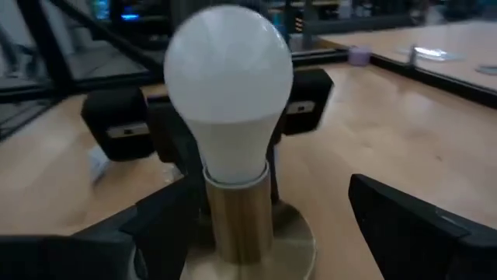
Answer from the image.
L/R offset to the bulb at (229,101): Left 0.019 metres
